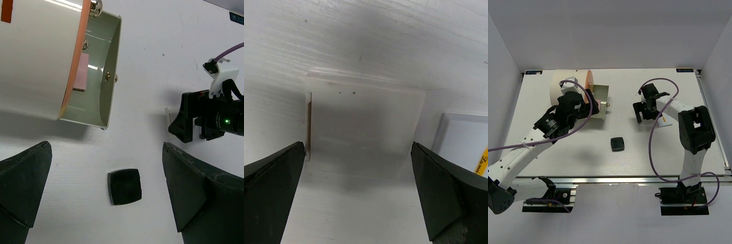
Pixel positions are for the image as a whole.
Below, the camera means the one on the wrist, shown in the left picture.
Query: How wide does the dark square compact @ <124, 186> measure (centimetres)? Just the number.
Result: 6.9
Query: Which is farther out, the dark square compact @ <124, 186> or the cream cylinder @ <20, 56>?
Result: dark square compact
